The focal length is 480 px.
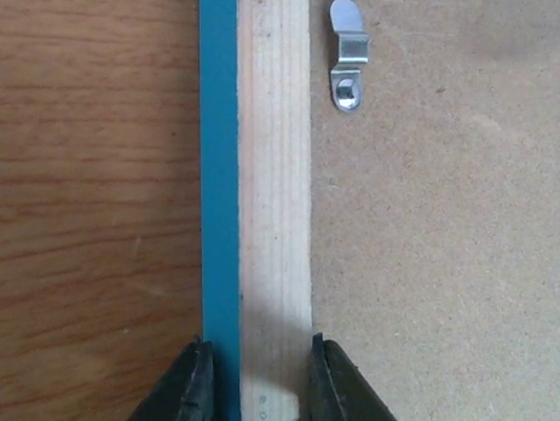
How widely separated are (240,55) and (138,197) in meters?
0.034

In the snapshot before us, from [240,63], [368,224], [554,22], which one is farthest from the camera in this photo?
[554,22]

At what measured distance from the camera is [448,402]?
0.120 meters

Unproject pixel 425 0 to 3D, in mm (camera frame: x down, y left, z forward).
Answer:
(-51, -35, 114)

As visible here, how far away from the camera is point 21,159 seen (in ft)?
0.266

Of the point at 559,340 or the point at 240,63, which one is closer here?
the point at 240,63

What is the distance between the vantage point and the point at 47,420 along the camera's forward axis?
85 mm

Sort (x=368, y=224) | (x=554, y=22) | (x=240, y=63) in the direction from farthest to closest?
(x=554, y=22) > (x=368, y=224) > (x=240, y=63)

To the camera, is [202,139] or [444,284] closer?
[202,139]

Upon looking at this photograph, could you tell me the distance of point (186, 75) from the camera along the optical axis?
0.310ft

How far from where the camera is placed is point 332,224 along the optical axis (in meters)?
0.105

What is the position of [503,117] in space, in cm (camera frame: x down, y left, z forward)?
(-2.5, -5.9, 12.8)

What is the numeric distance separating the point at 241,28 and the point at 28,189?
0.047m

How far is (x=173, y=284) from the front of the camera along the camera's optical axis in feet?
0.311

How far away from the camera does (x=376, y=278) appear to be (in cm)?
11.0

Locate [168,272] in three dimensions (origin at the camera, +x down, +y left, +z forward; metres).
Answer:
(0.012, 0.022, 0.094)

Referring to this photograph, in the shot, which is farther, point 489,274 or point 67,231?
point 489,274

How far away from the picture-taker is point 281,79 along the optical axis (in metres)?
0.083

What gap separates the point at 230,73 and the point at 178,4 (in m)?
0.024

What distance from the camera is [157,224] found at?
0.093 meters

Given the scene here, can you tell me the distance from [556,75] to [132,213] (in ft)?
0.406

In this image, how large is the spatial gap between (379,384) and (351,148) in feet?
0.181

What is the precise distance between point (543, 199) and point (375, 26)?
0.233 ft
